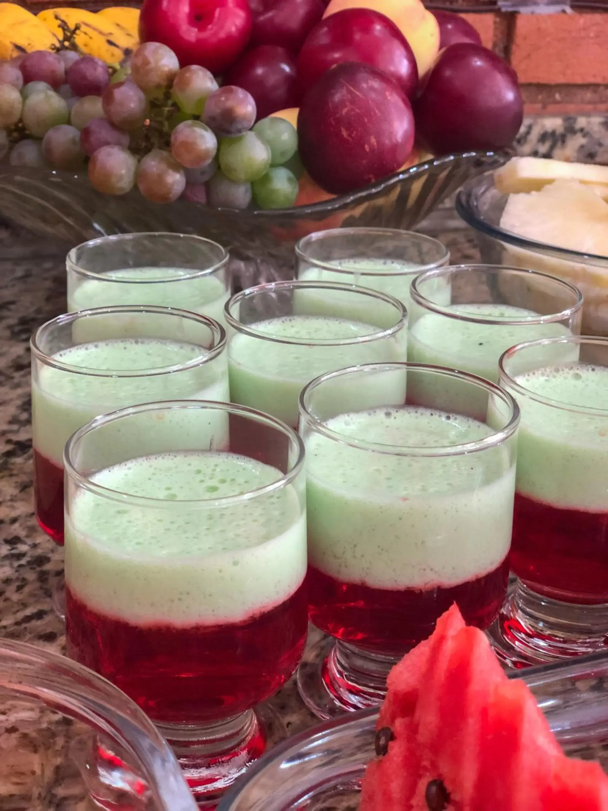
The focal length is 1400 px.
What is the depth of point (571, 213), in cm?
61.3
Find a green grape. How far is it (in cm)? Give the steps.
Position in the image: (244, 157)
Opposite edges: (219, 160), (269, 155)
Apparent span = √((269 − 219)² + (160 − 155)²) = 50 px
Actual span ≈ 2.2 cm
Depth = focal length × actual span / apparent span = 1400 × 2.2 / 50 = 61.6 cm
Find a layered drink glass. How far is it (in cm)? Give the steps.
Position in the image: (188, 572)
Opposite edges: (172, 404), (214, 800)
Apparent span = √((214 − 172)² + (800 − 404)²) = 398 px
Actual span ≈ 11.8 cm
Depth = focal length × actual span / apparent span = 1400 × 11.8 / 398 = 41.5 cm
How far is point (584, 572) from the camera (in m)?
0.460
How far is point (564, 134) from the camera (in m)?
0.820
